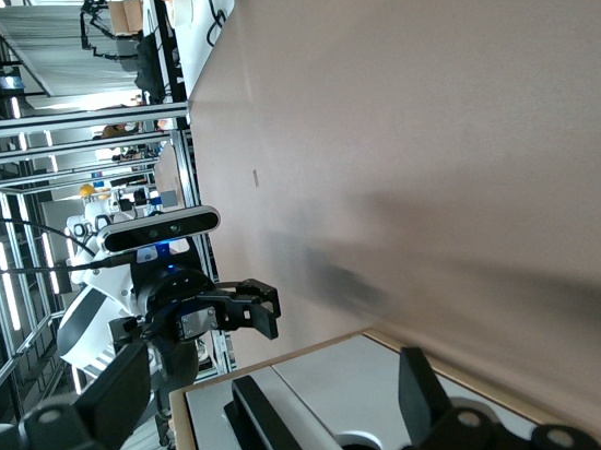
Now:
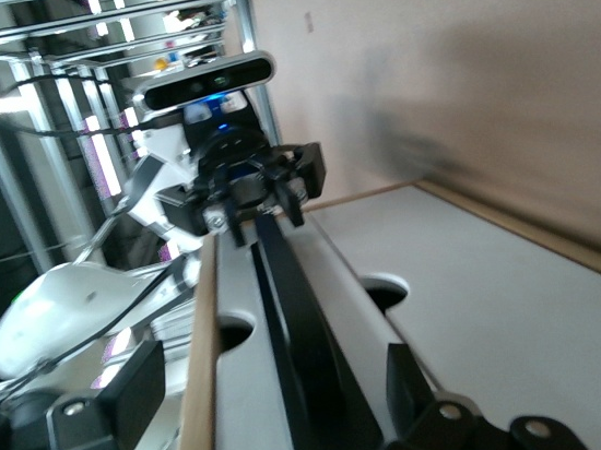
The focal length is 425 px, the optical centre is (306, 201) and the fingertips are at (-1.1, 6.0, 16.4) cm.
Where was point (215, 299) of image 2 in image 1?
out of view
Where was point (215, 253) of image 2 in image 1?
[189, 414]
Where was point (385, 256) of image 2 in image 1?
[352, 412]
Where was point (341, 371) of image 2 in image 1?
out of view
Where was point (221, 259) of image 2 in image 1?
[196, 424]
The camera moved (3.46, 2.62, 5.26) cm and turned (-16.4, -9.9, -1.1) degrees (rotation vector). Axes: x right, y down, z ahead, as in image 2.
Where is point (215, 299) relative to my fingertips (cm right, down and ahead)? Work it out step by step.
In image 1: out of view, so can't triangulate
Estimated depth ≈ 24.3 cm
Right of the camera = (x - centre x) × depth / focal length = (215 - 306) × 24.3 / 425 = -5.2 cm
Down from the camera = (y - centre y) × depth / focal length = (299 - 201) × 24.3 / 425 = 5.6 cm
Offset = (right, down, depth) - fingertips = (-5.2, 5.6, 24.3) - (-1.1, 6.0, 16.4) = (-4.1, -0.4, 7.9) cm
Would closing now pinch that exact spot? no
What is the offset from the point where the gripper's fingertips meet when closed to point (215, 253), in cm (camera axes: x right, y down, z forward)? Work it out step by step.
In image 1: (189, 414)
Lens distortion: small
Corrected for the turn = (189, 414) rotated by (16.4, 9.9, 1.1) degrees = (270, 272)
Parallax in x = 270 - 215 = 55 px
Pixels from centre = 270 - 306 = -36 px
Depth = (focal length × move right - pixels from centre × move ahead) / parallax = (425 × 3.46 - (-36) × 5.26) / 55 = (1470.5 - (-189.36)) / 55 = 1659.86 / 55 = 30.2 cm
Right of the camera = (x - centre x) × depth / focal length = (215 - 306) × 30.2 / 425 = -6.5 cm
Down from the camera = (y - centre y) × depth / focal length = (253 - 201) × 30.2 / 425 = 3.7 cm
Offset = (right, down, depth) - fingertips = (-6.5, 3.7, 30.2) - (-1.1, 6.0, 16.4) = (-5.4, -2.3, 13.8) cm
Would closing now pinch that exact spot? no
